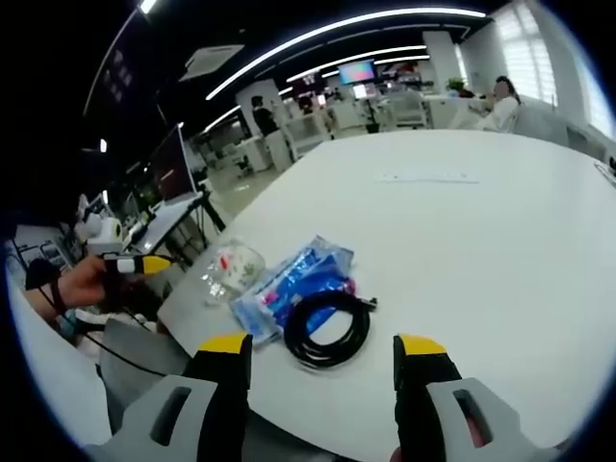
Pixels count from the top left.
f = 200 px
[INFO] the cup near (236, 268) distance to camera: 348 mm
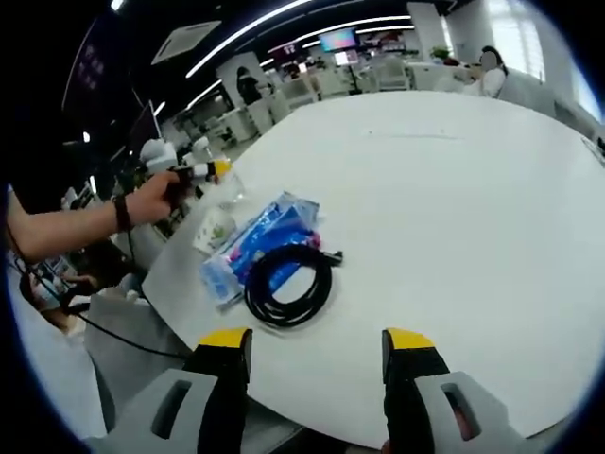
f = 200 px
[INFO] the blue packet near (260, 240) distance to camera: 278 mm
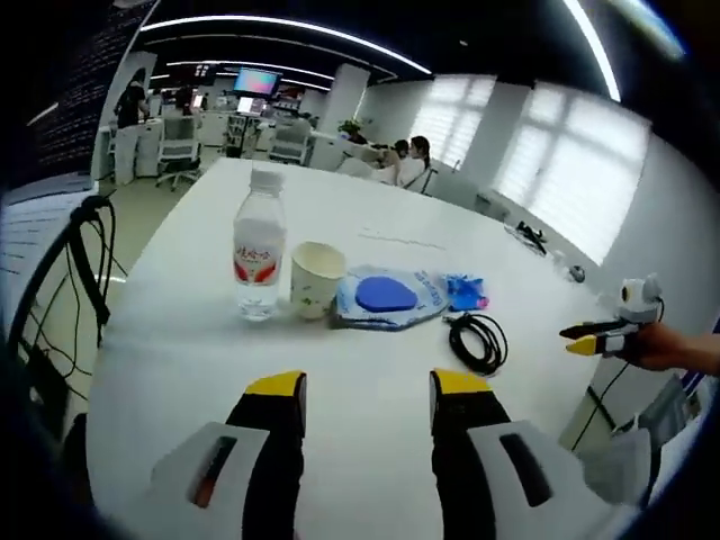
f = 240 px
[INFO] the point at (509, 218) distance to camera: 2506 mm
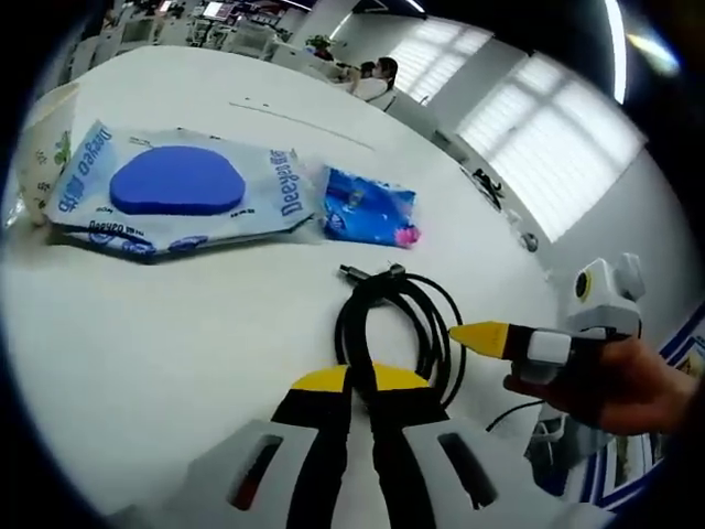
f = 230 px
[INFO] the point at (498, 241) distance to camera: 624 mm
